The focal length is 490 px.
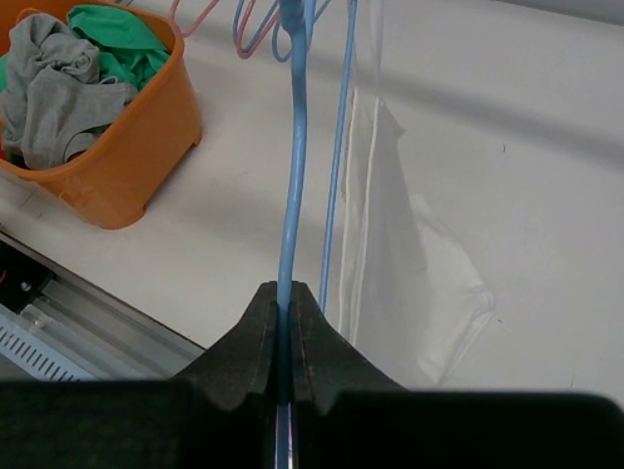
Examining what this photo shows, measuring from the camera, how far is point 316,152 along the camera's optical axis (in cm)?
70.0

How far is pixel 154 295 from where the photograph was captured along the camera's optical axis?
2.027 ft

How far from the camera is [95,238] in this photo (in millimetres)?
671

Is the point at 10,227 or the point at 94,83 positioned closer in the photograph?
the point at 94,83

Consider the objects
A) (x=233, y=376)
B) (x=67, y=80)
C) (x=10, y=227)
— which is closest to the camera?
(x=233, y=376)

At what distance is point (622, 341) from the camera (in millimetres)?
534

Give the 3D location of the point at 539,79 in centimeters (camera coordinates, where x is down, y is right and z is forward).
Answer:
(-22.5, 32.9, 72.1)

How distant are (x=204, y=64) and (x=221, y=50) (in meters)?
0.040

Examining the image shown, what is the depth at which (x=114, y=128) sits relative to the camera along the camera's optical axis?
53.6 centimetres

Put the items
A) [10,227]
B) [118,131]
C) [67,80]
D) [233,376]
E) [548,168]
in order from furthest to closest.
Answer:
1. [10,227]
2. [548,168]
3. [67,80]
4. [118,131]
5. [233,376]

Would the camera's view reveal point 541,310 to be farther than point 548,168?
No

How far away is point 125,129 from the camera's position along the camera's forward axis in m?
0.556

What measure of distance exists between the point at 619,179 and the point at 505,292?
219 millimetres

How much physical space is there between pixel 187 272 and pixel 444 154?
14.95 inches

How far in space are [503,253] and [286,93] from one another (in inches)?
15.76

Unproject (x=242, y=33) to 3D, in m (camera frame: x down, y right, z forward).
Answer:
(-0.350, -0.122, 0.841)

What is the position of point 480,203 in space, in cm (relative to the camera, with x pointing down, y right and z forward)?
(-3.9, 21.4, 63.2)

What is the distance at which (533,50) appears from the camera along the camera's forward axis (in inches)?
29.56

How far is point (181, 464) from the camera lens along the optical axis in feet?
0.104

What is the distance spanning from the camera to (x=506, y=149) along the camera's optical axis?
667mm

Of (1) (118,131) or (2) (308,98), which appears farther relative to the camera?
(2) (308,98)

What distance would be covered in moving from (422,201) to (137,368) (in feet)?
1.352

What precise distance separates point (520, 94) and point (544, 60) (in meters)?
0.079
